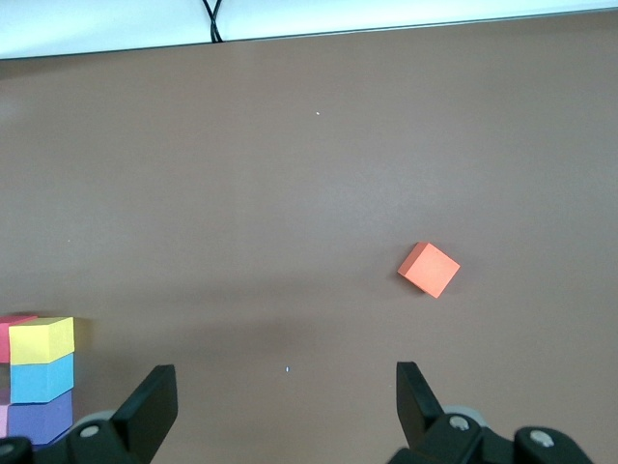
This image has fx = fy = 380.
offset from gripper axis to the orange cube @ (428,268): Right 18.9 centimeters, down 3.7 centimeters.
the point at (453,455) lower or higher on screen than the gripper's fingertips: Lower.
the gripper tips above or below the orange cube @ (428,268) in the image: Below.
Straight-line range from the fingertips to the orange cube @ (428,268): 43.4 centimeters.
